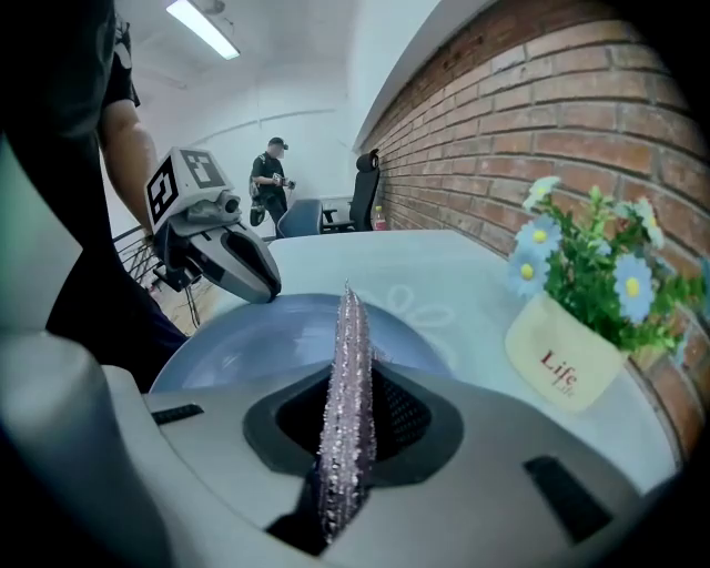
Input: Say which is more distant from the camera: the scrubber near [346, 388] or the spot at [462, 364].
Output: spot at [462, 364]
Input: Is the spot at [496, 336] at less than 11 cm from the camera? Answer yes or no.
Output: No
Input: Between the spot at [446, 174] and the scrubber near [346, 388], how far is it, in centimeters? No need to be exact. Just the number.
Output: 68
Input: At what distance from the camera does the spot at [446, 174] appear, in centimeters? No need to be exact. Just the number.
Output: 50
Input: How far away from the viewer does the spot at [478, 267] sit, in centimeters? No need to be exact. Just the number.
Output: 29
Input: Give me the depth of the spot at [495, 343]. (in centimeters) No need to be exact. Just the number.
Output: 15
